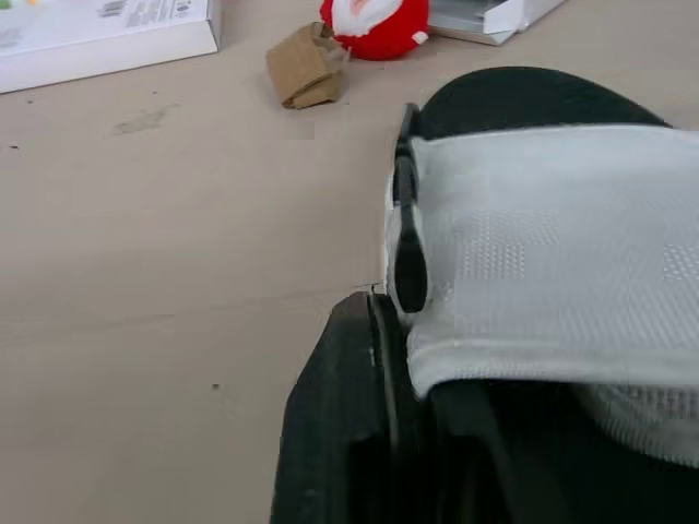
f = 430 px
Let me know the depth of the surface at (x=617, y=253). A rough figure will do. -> 0.08 m
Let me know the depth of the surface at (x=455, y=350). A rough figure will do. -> 0.06 m
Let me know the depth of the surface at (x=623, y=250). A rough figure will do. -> 0.08 m
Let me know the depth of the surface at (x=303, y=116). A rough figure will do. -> 0.22 m
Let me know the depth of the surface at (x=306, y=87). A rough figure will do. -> 0.22 m
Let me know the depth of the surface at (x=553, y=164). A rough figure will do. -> 0.11 m
